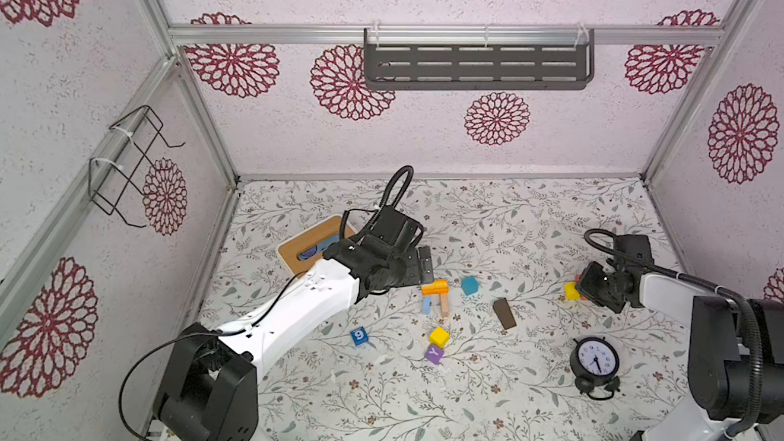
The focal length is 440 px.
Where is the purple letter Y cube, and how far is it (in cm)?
(433, 353), 90.3 cm
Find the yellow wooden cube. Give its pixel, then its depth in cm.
(440, 338), 91.4 cm
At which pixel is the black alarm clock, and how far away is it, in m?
(594, 361), 0.875 m
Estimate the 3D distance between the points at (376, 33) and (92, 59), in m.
0.515
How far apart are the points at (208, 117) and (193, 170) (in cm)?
13.7
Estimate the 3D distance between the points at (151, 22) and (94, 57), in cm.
19.0
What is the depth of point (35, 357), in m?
0.645
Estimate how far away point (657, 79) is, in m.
1.064
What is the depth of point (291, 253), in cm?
100.8
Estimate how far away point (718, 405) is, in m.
0.480
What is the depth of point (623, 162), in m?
1.261
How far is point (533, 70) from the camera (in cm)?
95.0
